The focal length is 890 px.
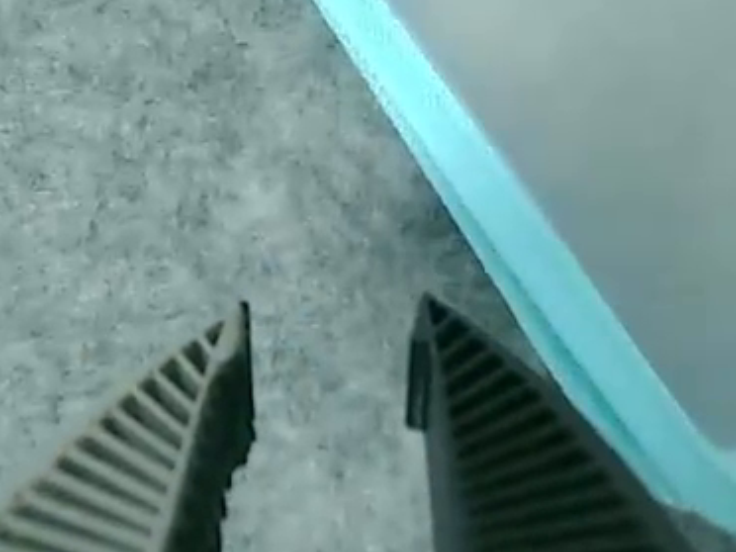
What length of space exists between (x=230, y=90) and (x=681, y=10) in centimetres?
9.8

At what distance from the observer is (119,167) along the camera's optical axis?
0.196 m

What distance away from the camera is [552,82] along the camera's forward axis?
0.615 ft

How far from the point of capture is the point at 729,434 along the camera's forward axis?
0.179m

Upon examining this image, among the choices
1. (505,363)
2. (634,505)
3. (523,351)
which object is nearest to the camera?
(634,505)

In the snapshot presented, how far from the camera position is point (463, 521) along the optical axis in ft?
0.302

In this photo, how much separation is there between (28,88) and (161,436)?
0.410 ft

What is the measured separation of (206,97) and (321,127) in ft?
0.088

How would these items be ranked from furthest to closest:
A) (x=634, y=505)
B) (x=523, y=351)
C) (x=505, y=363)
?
1. (x=523, y=351)
2. (x=505, y=363)
3. (x=634, y=505)

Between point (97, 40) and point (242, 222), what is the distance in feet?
0.179

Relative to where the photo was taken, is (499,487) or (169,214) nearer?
(499,487)

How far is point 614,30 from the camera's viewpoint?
18.7 cm

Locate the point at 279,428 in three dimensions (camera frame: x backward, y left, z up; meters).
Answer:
(-0.187, 0.018, -0.031)

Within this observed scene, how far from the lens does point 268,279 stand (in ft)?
0.622

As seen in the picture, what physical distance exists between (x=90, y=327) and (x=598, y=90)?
0.120 metres

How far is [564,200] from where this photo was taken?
18.5 centimetres

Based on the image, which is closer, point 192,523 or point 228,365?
point 192,523

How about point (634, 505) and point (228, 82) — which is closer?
point (634, 505)

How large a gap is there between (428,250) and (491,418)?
0.084 metres

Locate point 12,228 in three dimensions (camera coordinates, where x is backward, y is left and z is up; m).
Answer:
(-0.197, 0.079, 0.011)

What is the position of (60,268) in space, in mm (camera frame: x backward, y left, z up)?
(-195, 67, 2)

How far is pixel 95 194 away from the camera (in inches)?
7.69

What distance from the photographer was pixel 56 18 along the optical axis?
7.90 inches
